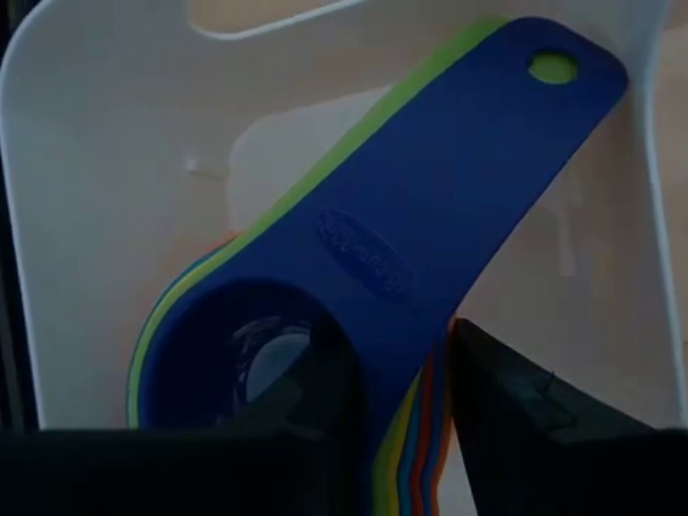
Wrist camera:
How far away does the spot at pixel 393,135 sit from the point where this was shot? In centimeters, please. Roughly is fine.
I'd estimate 9 cm.
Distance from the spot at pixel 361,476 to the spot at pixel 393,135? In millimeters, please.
approx 65 mm
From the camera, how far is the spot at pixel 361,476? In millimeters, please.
84 mm from the camera.
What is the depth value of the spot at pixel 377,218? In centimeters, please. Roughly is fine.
The depth is 9 cm.
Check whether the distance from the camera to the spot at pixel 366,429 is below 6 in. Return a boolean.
true
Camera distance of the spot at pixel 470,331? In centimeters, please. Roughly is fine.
The spot at pixel 470,331 sits about 9 cm away.
